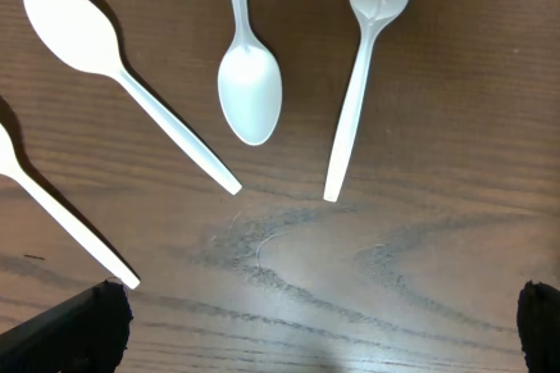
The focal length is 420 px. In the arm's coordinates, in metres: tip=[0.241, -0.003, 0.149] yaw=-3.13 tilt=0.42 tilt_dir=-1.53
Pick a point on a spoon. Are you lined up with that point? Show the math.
Spoon: at (72, 24)
Going straight down, the gripper lands at: (320, 204)
Offset right in the picture ≈ -0.149 m
Offset up in the picture ≈ 0.107 m
Picture right, in the arm's axes = (cos(yaw), sin(yaw)) = (cos(-3.13), sin(-3.13)) = (-1.000, -0.012)
Picture up, in the arm's axes = (-sin(yaw), cos(yaw)) = (0.012, -1.000)
Move = offset right · picture right + offset up · picture up = -0.149 · (-1.000, -0.012) + 0.107 · (0.012, -1.000) = (0.150, -0.105) m
Goal = tip + move = (0.241, -0.003) + (0.150, -0.105) = (0.391, -0.108) m
Distance to move = √(0.150² + (-0.105)²) = 0.183 m
Lined up (within 0.02 m)? 0.183 ≥ 0.02, so no
